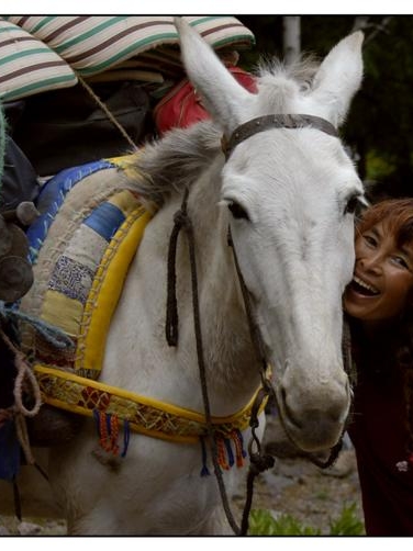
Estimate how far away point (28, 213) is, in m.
2.36
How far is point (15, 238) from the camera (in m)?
2.35
